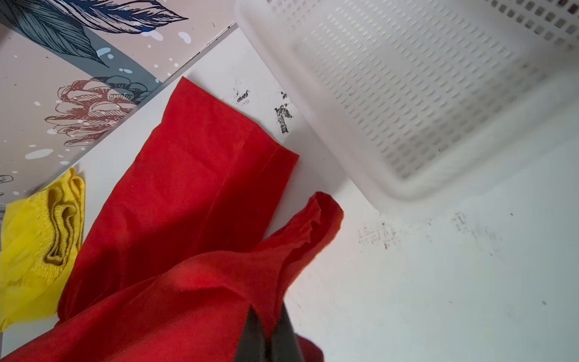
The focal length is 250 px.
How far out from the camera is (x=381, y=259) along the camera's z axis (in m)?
0.306

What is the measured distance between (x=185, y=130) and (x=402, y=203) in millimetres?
384

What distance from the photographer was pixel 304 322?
322 millimetres

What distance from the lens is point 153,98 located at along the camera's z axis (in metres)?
0.518

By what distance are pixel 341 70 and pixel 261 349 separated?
0.361 m

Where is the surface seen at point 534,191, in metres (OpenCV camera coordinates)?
(0.239, 0.008, 0.270)

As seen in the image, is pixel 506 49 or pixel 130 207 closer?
pixel 506 49

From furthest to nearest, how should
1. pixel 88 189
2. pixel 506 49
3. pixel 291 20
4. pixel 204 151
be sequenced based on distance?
pixel 88 189
pixel 204 151
pixel 291 20
pixel 506 49

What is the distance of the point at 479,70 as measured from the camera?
0.984 ft

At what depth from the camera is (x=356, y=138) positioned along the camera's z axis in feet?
1.113

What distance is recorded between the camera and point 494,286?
26.8 centimetres

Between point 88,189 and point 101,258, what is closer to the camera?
point 101,258

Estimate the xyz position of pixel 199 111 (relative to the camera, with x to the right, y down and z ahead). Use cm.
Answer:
(-16.8, -12.1, 44.2)

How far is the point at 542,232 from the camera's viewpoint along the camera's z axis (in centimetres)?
26.3

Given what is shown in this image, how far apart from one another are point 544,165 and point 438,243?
0.121m

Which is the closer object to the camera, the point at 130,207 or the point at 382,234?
the point at 382,234

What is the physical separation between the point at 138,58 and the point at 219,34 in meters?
0.175

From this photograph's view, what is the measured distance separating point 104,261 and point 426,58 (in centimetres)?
59.7

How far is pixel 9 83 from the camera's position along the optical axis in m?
0.422

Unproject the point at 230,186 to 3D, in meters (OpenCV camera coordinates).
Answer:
(-0.093, 0.008, 0.381)

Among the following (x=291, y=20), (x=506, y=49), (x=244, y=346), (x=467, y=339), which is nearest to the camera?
(x=244, y=346)

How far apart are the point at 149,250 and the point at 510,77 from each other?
0.547 meters

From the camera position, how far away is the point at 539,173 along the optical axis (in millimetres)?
271
